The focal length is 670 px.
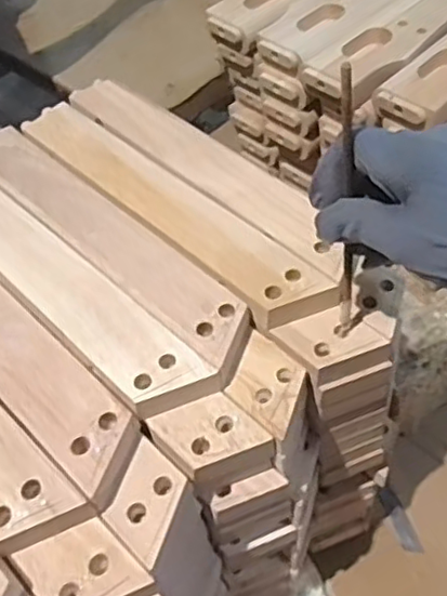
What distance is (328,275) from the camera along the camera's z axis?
1.352 ft

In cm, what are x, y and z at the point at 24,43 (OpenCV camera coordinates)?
(-32.6, -41.6, 107.4)

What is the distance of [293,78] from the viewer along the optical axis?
2.086 ft

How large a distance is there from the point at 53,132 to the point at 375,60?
30.2cm

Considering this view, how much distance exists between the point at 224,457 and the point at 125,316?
10.4cm

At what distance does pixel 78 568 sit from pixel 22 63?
88.6cm

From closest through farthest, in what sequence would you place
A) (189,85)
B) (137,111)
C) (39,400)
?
(39,400) < (137,111) < (189,85)

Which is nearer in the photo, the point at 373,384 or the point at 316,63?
the point at 373,384

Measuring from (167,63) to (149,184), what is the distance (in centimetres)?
55.9

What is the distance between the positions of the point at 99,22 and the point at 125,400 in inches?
35.36

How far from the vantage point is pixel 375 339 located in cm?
40.5

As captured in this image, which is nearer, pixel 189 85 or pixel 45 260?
pixel 45 260

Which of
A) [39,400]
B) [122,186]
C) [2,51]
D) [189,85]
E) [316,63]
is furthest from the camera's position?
[2,51]

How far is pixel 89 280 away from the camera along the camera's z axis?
43.6 cm

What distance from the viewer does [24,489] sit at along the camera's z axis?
0.358 m

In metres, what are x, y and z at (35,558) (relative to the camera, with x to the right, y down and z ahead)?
(-0.093, 0.128, 0.358)

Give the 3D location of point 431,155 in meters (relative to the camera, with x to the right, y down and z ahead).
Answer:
(0.089, -0.061, 0.279)

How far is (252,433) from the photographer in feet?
1.251

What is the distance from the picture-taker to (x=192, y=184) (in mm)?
481

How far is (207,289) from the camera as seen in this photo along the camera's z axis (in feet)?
1.383

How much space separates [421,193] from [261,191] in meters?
0.200

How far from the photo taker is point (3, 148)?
52.9 centimetres

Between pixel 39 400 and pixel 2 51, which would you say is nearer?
pixel 39 400
